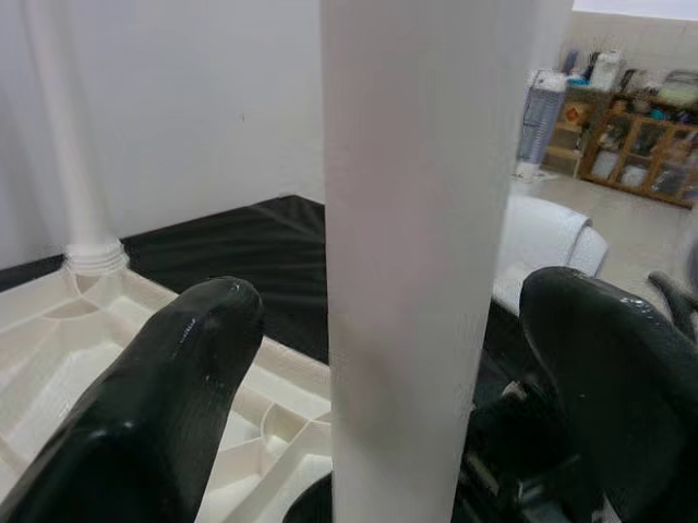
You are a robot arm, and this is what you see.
The spot at (25, 347) vs the spot at (453, 304), which is nearer the lens?
Options: the spot at (25, 347) | the spot at (453, 304)
-> the spot at (453, 304)
Need depth of the spot at (119, 253) from the camera.
Options: 80.3 cm | 46.6 cm
-> 46.6 cm
The spot at (385, 165) — depth?
Options: 8.0 cm | 17.2 cm
-> 8.0 cm
Please report the distance between the lens and the spot at (356, 167).
Options: 15.7 cm | 8.3 cm
-> 8.3 cm
Estimate depth: the spot at (623, 432).
Options: 31.4 cm | 14.6 cm | 6.8 cm | 3.1 cm
-> 6.8 cm
Does the spot at (593, 414) sit beyond the 10 cm mark from the camera?
Options: No | Yes
-> No
The spot at (453, 304) from the spot at (356, 167), distance?
Options: 1.9 cm | 3.5 cm
-> 3.5 cm
